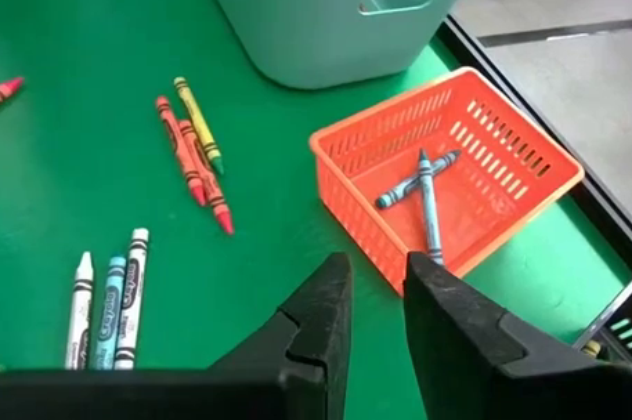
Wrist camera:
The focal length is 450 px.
To slide the yellow crayon at column 209, row 144 to the nearest side edge of the photo, which way should it move, left or right?
Answer:
left
Starting from the centre of the picture, which direction leads away from the yellow crayon at column 209, row 144, left or right?
Answer:
right
